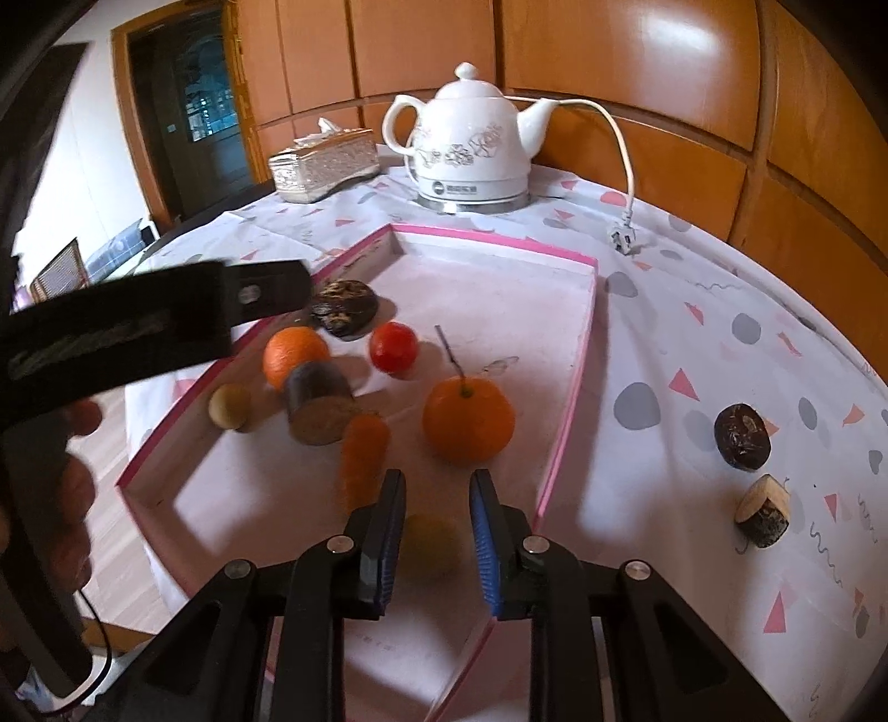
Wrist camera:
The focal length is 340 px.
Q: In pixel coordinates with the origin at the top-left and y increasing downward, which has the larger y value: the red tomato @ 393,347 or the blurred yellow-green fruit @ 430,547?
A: the blurred yellow-green fruit
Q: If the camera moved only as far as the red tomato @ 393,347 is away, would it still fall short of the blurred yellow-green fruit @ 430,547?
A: no
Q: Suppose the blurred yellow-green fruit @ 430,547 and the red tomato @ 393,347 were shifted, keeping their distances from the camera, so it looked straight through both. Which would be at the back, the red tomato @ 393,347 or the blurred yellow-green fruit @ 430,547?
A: the red tomato
